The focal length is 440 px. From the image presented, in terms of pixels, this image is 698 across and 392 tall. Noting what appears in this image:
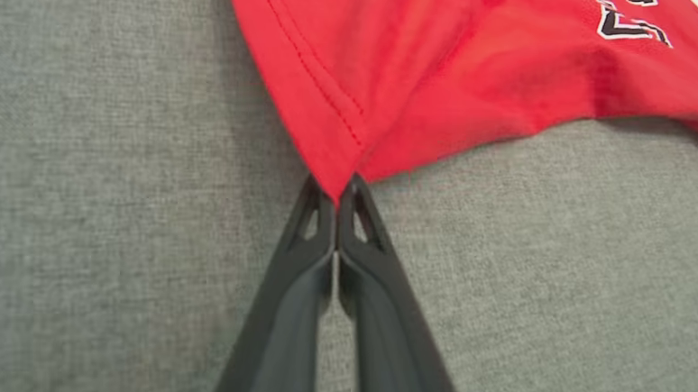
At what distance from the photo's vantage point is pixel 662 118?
8.74 inches

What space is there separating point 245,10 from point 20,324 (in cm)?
10.6

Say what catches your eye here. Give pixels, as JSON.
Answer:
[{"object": "garment", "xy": [466, 13]}]

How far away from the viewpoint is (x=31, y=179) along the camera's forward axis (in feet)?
0.327

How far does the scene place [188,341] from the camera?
0.103 metres

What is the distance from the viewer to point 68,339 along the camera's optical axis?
0.093 metres

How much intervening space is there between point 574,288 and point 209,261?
12.3 centimetres

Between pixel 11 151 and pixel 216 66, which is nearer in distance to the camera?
pixel 11 151

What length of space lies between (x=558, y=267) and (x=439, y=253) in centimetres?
4.8

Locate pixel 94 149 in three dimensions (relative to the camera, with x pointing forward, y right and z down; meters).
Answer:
(0.108, -0.066, -0.012)

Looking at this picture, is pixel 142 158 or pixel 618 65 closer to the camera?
pixel 142 158

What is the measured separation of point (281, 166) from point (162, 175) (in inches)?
1.31

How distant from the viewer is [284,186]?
126 millimetres

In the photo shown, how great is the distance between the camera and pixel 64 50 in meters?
0.114

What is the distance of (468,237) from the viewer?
0.146 metres

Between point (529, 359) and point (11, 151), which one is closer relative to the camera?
point (11, 151)

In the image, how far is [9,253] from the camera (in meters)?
0.093

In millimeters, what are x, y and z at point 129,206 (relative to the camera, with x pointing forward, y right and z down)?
(107, -55, 3)
